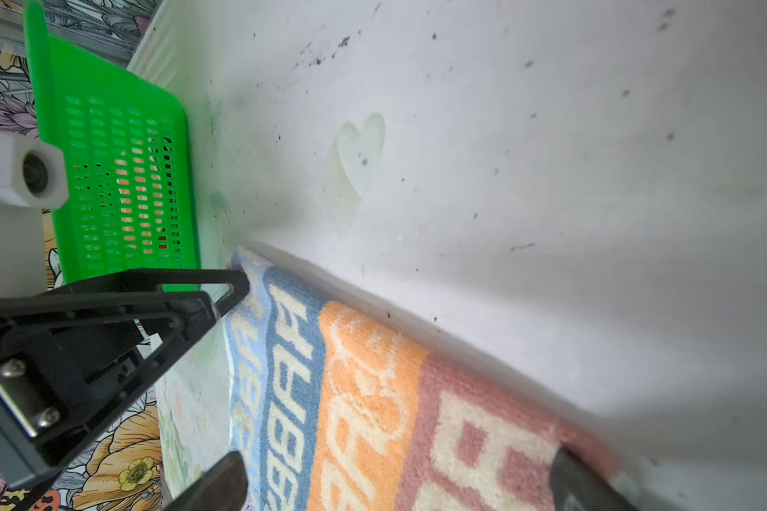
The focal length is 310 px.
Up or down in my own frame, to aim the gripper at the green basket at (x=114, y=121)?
Move up.

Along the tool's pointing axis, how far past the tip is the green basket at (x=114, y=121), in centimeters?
It's 22.3 centimetres.

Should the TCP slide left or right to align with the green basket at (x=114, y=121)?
It's left for the green basket at (x=114, y=121).

